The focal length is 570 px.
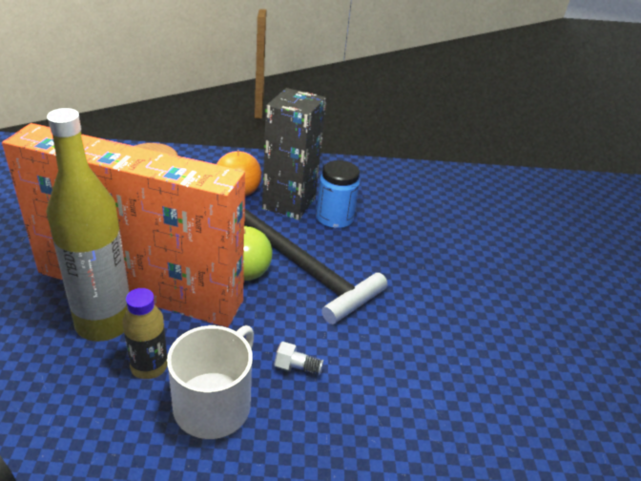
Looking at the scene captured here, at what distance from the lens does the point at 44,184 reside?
703 mm

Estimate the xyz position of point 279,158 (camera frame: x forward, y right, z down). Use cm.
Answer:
(91.9, -6.7, -13.1)

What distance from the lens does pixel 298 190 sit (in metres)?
0.940

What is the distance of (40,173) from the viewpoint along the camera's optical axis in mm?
693

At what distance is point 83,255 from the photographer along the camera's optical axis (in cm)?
63.7

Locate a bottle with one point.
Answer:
(86, 236)

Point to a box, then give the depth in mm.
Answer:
(155, 218), 684 mm

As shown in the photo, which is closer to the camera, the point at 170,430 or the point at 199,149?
the point at 170,430

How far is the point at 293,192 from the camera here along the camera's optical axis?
0.946 meters

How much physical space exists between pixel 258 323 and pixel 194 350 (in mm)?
134

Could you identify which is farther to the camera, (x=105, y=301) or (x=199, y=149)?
(x=199, y=149)

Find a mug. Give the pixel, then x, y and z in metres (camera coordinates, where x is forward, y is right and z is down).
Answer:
[211,369], at (0.696, -0.134, 0.159)

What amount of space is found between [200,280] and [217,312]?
0.055m

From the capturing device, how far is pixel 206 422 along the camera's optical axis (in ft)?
2.018

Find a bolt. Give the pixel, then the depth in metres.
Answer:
(296, 360), 0.707 metres

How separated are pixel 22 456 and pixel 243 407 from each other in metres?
0.241

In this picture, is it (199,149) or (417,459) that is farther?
(199,149)

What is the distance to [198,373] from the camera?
693 millimetres

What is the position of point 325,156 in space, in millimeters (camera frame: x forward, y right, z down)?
(1155, 10, -170)

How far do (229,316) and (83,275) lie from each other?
197 millimetres

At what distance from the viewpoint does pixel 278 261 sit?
34.90 inches
